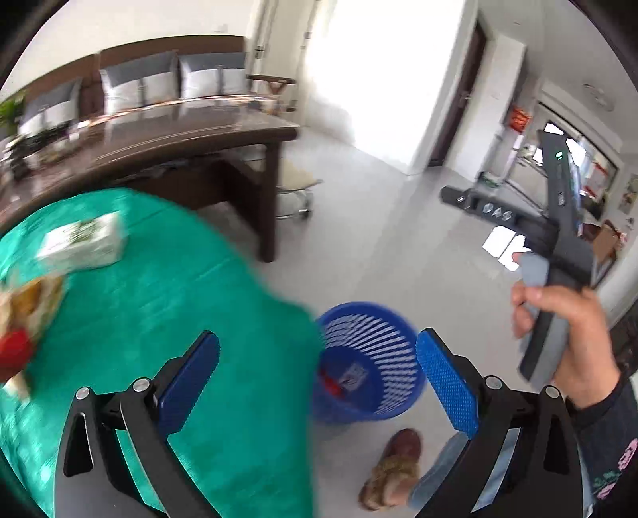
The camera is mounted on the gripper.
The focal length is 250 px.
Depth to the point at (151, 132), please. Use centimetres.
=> 44.2 cm.
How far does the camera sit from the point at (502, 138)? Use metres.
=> 2.538 m.
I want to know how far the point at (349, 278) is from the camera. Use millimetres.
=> 931 mm.
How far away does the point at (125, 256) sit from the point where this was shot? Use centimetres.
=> 20.7 cm.
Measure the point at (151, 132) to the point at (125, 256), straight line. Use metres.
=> 0.458 m.
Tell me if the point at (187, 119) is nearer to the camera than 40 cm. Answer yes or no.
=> No.
